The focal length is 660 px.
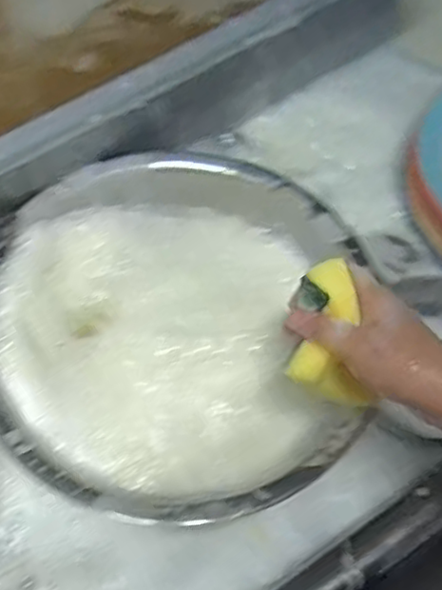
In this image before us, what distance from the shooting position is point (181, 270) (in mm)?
604

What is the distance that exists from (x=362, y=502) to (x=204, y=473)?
0.135 meters

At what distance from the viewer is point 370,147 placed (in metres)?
0.717

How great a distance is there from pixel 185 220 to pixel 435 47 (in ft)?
1.357

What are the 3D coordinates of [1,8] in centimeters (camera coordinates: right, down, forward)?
(-20.7, -26.1, 63.3)

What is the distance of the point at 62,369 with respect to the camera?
0.533m

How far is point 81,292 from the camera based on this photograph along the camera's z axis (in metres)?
0.571

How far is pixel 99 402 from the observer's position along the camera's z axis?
52.8 cm

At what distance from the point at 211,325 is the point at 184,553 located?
7.57 inches

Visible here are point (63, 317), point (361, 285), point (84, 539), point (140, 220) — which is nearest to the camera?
point (361, 285)

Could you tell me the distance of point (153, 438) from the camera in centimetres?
51.9

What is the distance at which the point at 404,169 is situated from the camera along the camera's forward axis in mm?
671

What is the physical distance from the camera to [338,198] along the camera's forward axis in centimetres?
68.5

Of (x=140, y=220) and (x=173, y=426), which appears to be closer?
(x=173, y=426)

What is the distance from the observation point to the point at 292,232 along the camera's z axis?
61.3 centimetres

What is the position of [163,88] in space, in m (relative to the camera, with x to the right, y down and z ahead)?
(-0.050, -0.158, 0.546)

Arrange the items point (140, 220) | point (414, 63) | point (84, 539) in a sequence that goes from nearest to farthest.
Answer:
point (84, 539), point (140, 220), point (414, 63)

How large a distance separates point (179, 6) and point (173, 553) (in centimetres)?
49.1

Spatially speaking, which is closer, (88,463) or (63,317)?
(88,463)

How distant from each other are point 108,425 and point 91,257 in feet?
0.517

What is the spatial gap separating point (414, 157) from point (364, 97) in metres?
0.140

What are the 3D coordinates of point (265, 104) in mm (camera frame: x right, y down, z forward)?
(40, -188, 723)

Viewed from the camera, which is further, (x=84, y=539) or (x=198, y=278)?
(x=198, y=278)
